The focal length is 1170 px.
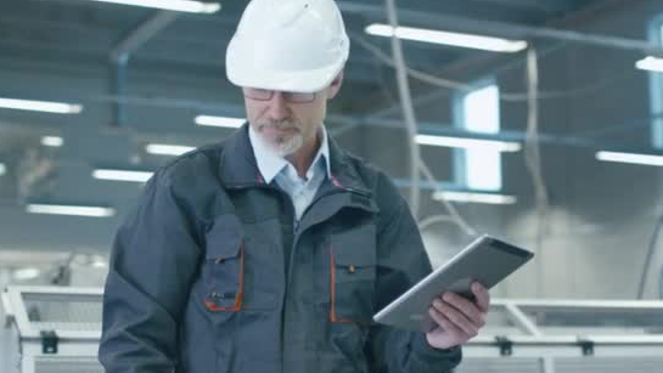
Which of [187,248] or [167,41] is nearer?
[187,248]

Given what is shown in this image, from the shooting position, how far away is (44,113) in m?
12.2

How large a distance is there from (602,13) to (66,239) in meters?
5.67

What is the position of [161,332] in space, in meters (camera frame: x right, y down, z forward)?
(-0.20, 0.17, 1.40)

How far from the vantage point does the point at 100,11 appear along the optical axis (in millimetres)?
10529

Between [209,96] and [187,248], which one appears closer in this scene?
[187,248]

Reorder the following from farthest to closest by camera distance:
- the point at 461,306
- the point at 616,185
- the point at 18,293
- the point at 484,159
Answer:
the point at 484,159, the point at 616,185, the point at 18,293, the point at 461,306

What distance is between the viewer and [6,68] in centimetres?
1167

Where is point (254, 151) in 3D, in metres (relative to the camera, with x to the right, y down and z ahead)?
(-0.10, -0.05, 1.51)

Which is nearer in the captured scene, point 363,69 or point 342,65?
point 342,65

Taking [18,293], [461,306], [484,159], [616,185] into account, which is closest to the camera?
[461,306]

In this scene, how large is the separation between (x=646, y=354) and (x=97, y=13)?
28.5ft

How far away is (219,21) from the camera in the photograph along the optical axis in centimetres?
1058

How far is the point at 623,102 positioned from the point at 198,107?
3.70 metres

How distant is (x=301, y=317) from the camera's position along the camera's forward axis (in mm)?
1432

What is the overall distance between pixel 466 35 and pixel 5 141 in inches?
264

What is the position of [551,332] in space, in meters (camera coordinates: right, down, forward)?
(0.54, 0.36, 2.88)

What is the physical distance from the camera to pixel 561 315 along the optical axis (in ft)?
10.6

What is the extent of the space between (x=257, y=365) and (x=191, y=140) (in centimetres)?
1037

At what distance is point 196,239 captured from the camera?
1.46 metres

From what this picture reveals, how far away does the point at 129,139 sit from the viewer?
11.9m

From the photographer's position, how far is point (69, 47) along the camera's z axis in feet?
36.8

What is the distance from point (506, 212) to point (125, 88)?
4.15 metres
